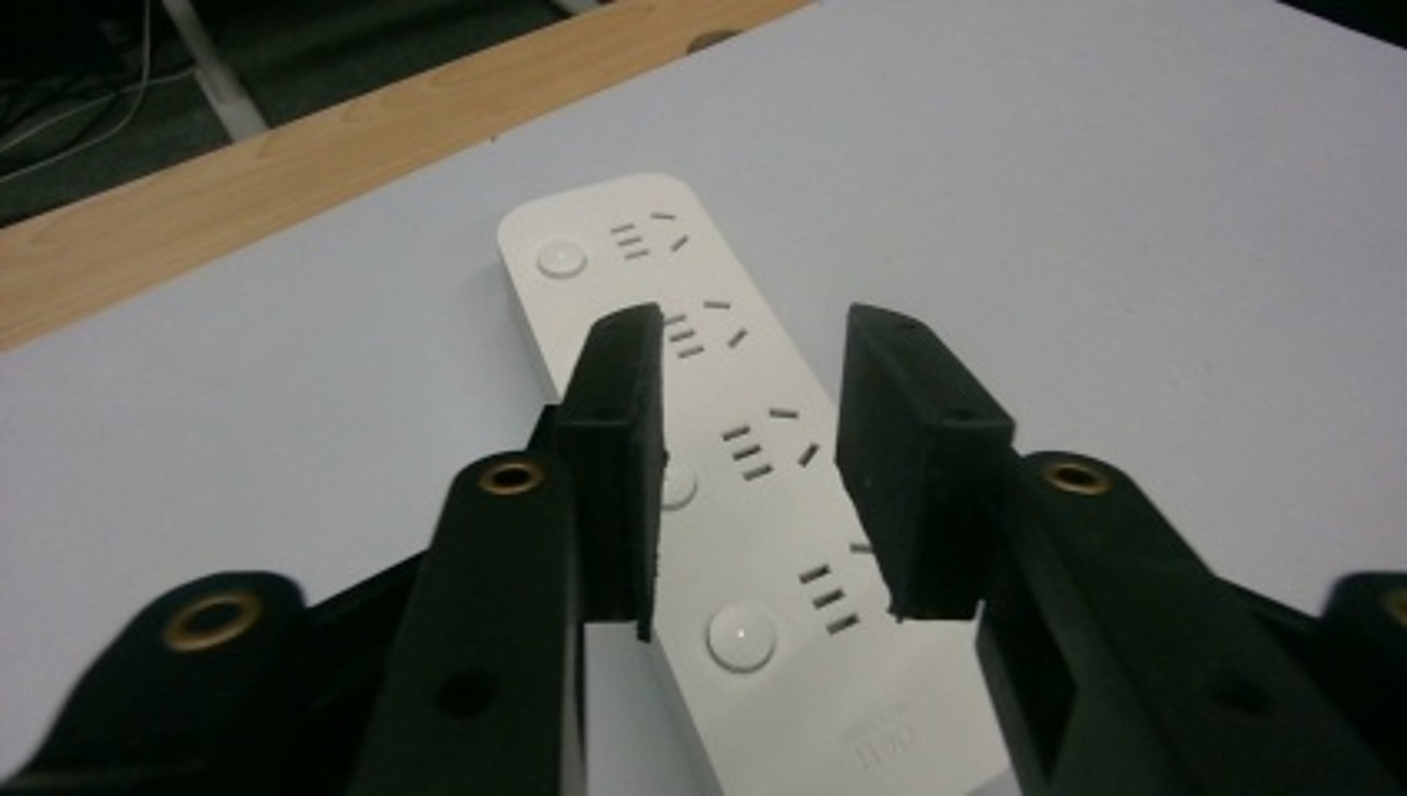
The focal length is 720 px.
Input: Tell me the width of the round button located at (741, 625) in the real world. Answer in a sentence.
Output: A grasp on the round button located at (741, 625) requires a jaw opening of about 1.4 cm.
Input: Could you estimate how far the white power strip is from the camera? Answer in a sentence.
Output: Along the camera's viewing axis, the white power strip is 15.2 cm out.
